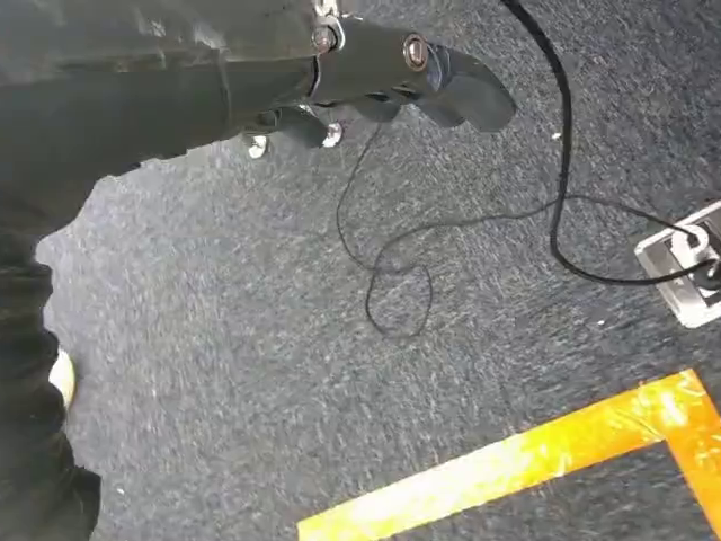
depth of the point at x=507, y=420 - 64 cm.
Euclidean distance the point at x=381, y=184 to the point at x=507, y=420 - 46 cm.
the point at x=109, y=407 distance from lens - 122 cm.
